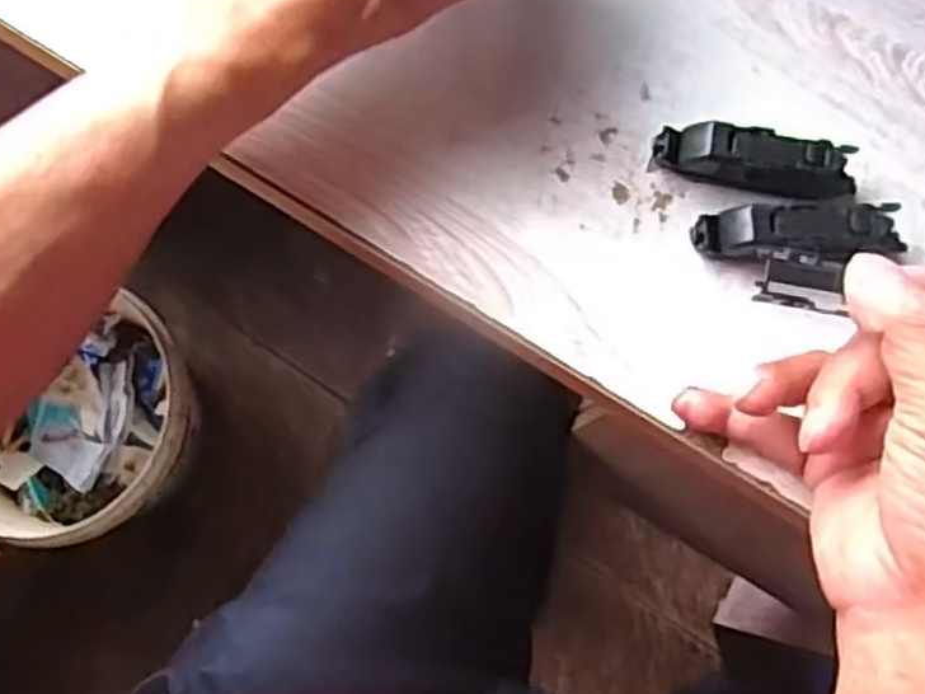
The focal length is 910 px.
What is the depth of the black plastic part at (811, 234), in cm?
36.0
